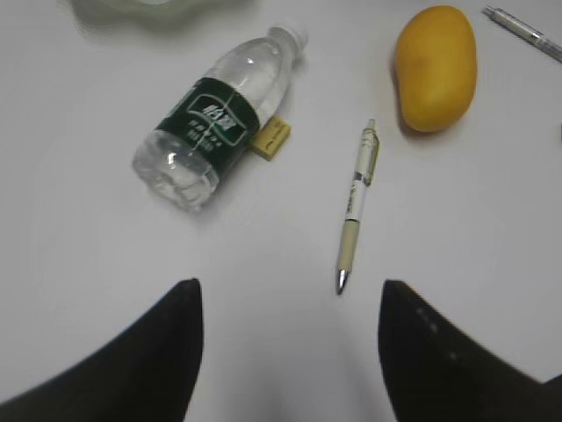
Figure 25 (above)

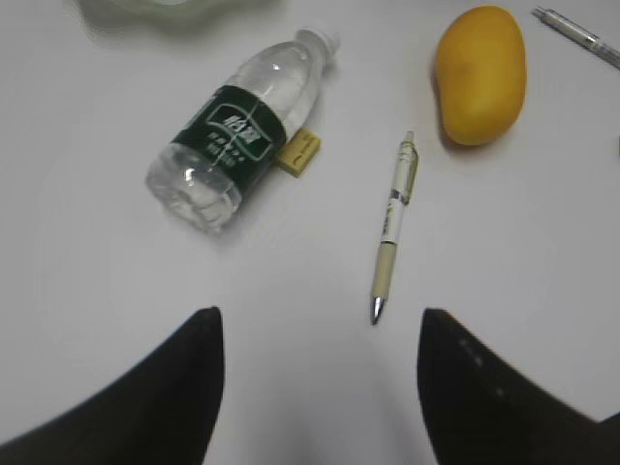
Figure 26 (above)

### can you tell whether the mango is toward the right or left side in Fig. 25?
right

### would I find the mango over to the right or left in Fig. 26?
right

